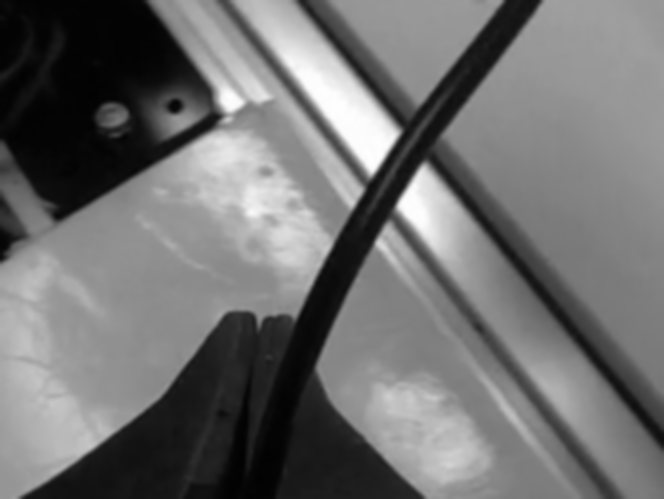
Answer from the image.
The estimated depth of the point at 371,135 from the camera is 34.4 cm.
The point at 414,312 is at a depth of 31.6 cm.
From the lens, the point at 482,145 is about 34.1 cm away.
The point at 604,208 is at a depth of 33.2 cm.
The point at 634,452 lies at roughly 30.5 cm from the camera.
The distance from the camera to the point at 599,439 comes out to 30.6 cm.
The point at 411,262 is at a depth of 32.7 cm.
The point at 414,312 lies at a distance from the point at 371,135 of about 6.7 cm.
